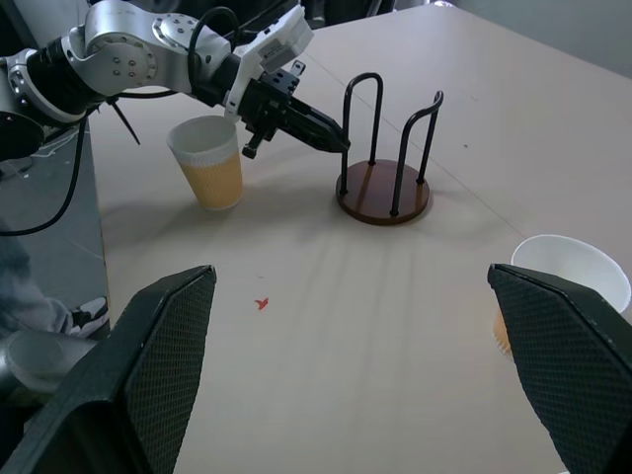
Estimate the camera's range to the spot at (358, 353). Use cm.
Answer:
around 31.2 cm
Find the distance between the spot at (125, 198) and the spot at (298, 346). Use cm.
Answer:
around 28.2 cm
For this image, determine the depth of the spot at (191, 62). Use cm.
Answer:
around 33.9 cm
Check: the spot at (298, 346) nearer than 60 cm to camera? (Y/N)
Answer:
Y
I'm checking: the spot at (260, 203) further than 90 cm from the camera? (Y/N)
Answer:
N
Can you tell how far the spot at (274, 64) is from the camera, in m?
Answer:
around 0.339 m
